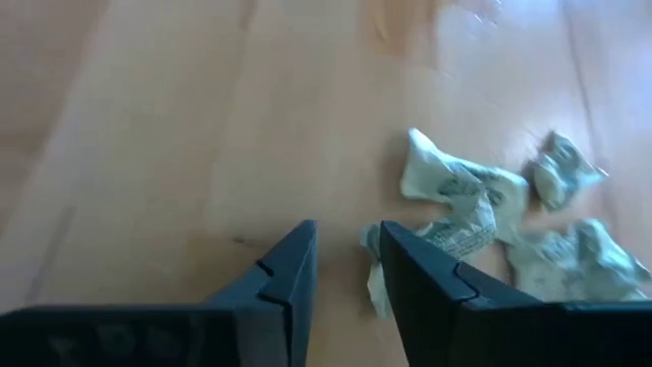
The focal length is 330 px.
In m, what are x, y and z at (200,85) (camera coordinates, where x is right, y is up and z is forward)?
(-0.043, 0.033, 0.114)

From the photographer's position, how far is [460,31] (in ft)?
0.56

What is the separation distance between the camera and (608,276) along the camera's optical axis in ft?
0.44

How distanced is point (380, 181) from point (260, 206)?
0.05 metres

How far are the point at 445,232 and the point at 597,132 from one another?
135mm

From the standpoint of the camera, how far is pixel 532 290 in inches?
5.12

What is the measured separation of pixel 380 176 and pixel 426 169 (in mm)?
18

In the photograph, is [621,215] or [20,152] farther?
[621,215]

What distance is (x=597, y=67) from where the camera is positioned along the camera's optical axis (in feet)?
0.67

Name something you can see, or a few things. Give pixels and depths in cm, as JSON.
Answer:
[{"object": "crumpled packet", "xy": [471, 216], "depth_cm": 12.5}]

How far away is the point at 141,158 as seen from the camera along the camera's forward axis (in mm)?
100

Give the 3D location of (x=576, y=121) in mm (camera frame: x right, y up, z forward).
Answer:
(138, 33, 179)

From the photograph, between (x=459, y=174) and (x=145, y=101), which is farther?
(x=459, y=174)

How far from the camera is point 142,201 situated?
0.10 metres

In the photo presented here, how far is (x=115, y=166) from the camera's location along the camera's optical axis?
97mm

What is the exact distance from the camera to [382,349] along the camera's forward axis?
108 millimetres

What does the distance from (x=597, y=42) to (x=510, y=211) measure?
0.16 m

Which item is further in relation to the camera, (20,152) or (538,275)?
(538,275)
